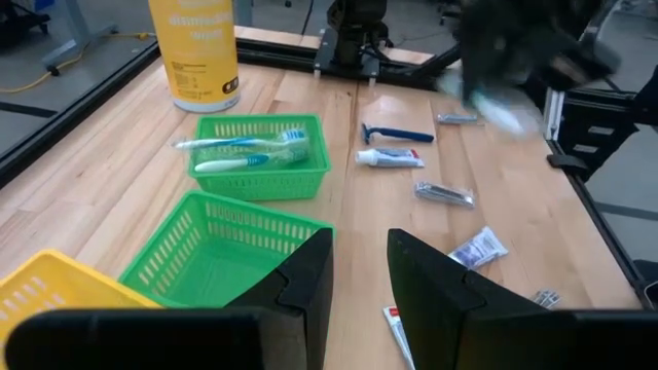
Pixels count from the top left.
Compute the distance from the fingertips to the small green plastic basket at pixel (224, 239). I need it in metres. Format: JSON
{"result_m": 0.275}
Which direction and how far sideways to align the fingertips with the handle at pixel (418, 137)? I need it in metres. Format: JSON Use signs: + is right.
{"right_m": 0.123}
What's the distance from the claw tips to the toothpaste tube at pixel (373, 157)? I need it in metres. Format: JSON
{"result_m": 0.357}
